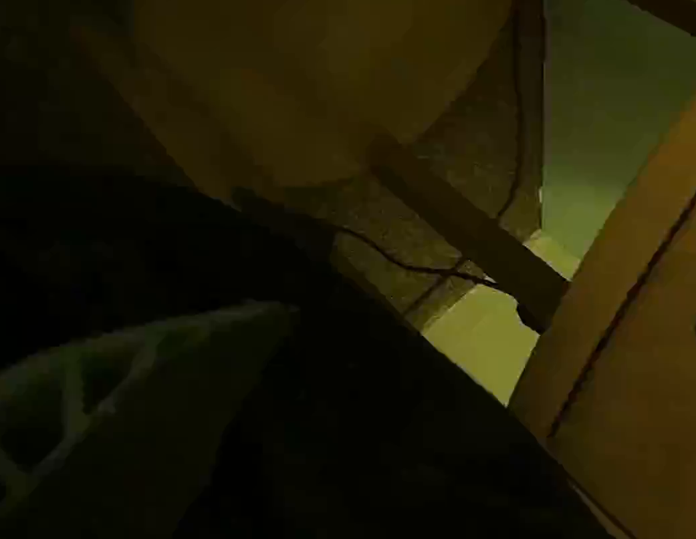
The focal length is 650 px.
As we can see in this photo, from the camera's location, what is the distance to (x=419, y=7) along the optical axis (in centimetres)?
59.9

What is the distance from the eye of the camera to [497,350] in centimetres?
125.8

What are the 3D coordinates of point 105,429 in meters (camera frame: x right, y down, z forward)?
(-0.028, 0.018, 0.080)

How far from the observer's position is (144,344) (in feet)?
0.31

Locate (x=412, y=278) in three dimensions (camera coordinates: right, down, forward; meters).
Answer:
(0.106, 0.022, 1.154)

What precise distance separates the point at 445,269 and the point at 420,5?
26.57 inches

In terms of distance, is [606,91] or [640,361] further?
[606,91]

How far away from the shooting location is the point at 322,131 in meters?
0.64

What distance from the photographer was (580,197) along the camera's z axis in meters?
1.12

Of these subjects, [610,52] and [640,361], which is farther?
[610,52]

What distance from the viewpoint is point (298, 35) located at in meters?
0.54

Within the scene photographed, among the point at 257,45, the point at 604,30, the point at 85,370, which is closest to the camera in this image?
the point at 85,370

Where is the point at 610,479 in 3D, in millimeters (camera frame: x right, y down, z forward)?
(85, 72, 213)

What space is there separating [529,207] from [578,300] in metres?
1.09

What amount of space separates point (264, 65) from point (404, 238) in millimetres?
562

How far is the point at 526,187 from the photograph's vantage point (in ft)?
3.93

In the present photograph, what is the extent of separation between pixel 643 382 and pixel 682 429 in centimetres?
1.8

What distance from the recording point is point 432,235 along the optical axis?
1.11 metres

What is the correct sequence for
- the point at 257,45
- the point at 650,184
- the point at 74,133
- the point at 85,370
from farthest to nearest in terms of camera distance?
the point at 74,133
the point at 257,45
the point at 650,184
the point at 85,370

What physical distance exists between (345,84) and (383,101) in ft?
0.20

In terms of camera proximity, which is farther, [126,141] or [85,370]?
[126,141]

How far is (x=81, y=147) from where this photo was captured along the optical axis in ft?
2.10

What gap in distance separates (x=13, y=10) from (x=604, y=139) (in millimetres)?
810
